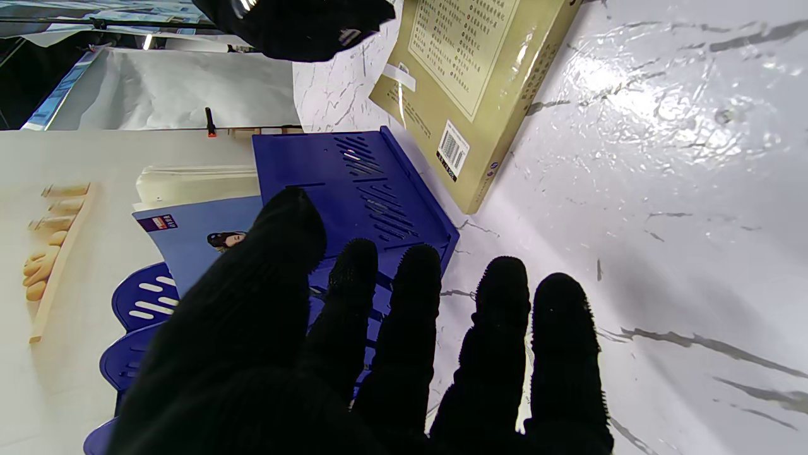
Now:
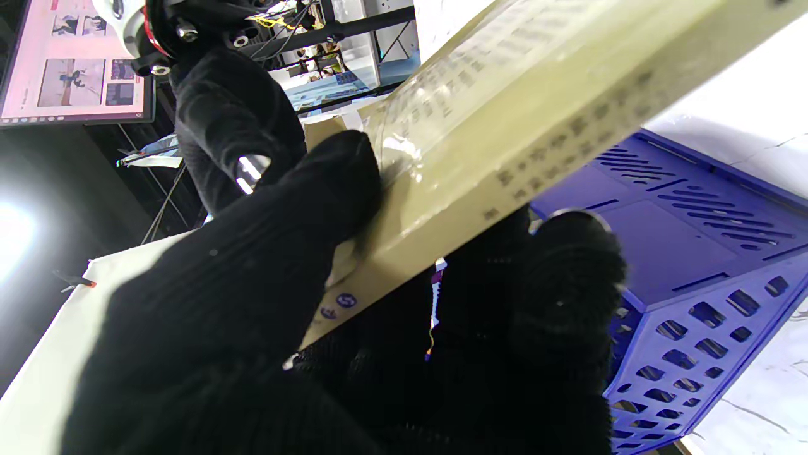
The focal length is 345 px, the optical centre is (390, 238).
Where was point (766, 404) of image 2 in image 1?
hidden
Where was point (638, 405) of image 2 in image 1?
hidden
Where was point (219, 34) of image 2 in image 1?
out of view
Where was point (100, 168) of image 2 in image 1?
out of view
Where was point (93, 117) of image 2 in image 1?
out of view
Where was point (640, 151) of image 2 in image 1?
[377, 148]
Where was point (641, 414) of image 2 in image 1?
hidden
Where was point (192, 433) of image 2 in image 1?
on the gripper
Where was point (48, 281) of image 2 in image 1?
out of view
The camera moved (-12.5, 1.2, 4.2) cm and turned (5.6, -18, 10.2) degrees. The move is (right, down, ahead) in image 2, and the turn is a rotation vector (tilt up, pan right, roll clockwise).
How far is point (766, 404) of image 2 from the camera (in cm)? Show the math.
Same point in image 1: hidden, so can't triangulate
Depth ≈ 24.8 cm
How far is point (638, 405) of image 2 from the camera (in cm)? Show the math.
Same point in image 1: hidden, so can't triangulate
Depth ≈ 26.2 cm
